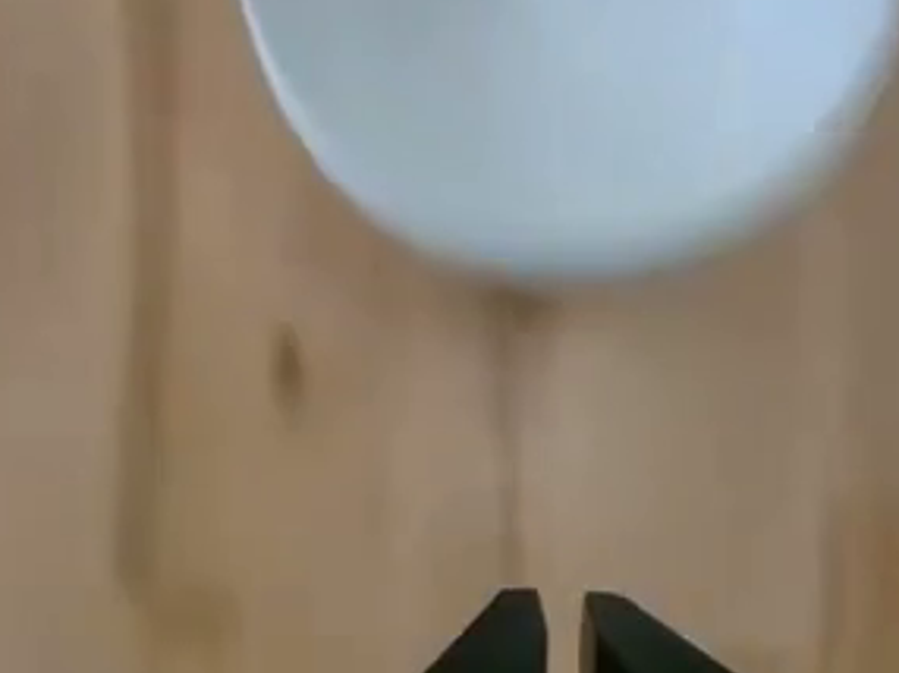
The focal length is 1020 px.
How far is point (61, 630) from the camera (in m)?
0.30
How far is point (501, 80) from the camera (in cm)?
31.3
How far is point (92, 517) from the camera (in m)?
0.30
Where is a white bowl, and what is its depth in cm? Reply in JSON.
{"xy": [576, 58], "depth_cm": 31.6}
